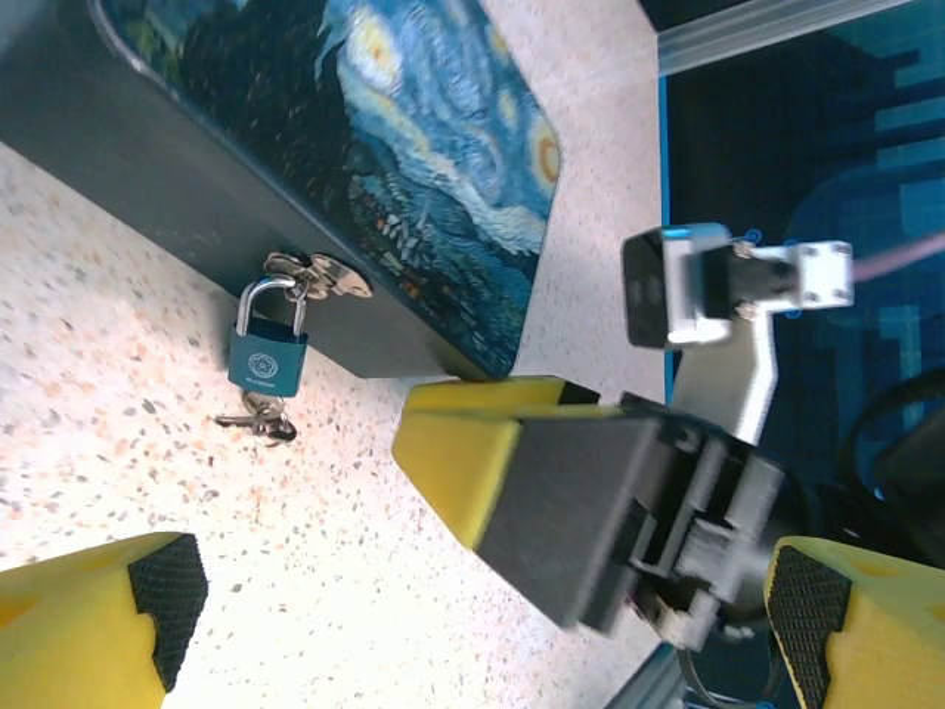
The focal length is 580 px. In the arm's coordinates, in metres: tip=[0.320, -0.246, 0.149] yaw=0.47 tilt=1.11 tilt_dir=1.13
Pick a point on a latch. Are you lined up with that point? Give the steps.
Latch: at (313, 275)
Spot straight below the gripper: (84, 496)
Gap right in the image ~ 0.035 m
Gap up in the image ~ 0.066 m
Image right, in the arm's axes = (cos(yaw), sin(yaw)) = (cos(0.47), sin(0.47)) = (0.892, 0.453)
Image up, in the arm's axes = (-sin(yaw), cos(yaw)) = (-0.453, 0.892)
Move = gap right * image right + gap up * image up = 0.035 * (0.892, 0.453) + 0.066 * (-0.453, 0.892) = (0.001, 0.075) m
Target = tip + move = (0.320, -0.246) + (0.001, 0.075) = (0.321, -0.171) m
Length of the move = sqrt(0.001**2 + 0.075**2) = 0.075 m
Lined up (within 0.02 m)? 0.075 >= 0.02, so no
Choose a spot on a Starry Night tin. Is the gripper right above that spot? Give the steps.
Starry Night tin: at (430, 148)
Spot straight below the gripper: (84, 496)
Gap right in the image ~ 0.063 m
Gap up in the image ~ 0.113 m
Image right, in the arm's axes = (cos(yaw), sin(yaw)) = (cos(0.47), sin(0.47)) = (0.892, 0.453)
Image up, in the arm's axes = (-sin(yaw), cos(yaw)) = (-0.453, 0.892)
Move = gap right * image right + gap up * image up = 0.063 * (0.892, 0.453) + 0.113 * (-0.453, 0.892) = (0.005, 0.129) m
Target = tip + move = (0.320, -0.246) + (0.005, 0.129) = (0.325, -0.117) m
Length of the move = sqrt(0.005**2 + 0.129**2) = 0.129 m
Lined up (within 0.02 m)? 0.129 >= 0.02, so no
